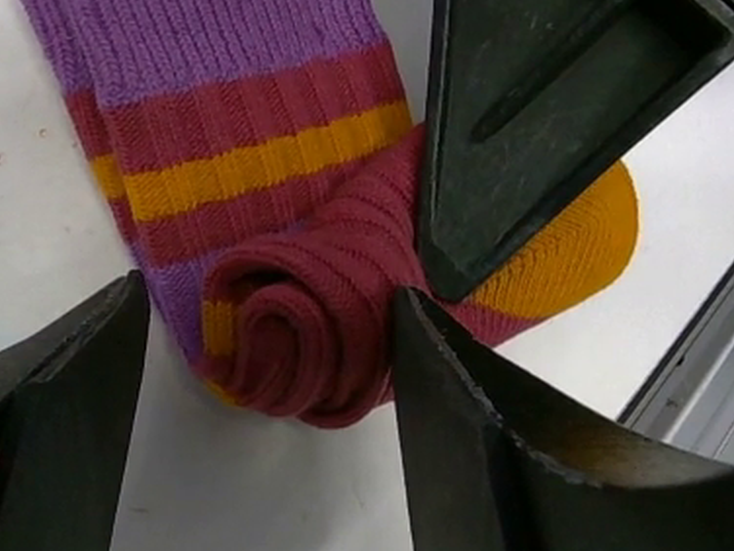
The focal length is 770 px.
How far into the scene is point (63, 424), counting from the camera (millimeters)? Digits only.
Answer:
97
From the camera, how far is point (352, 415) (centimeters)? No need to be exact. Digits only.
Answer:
16
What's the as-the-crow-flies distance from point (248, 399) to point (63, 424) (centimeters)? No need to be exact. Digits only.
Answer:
6
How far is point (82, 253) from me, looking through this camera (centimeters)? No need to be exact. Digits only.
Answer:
17
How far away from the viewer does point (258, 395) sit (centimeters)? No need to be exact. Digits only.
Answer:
16
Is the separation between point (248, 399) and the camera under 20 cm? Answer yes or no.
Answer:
yes
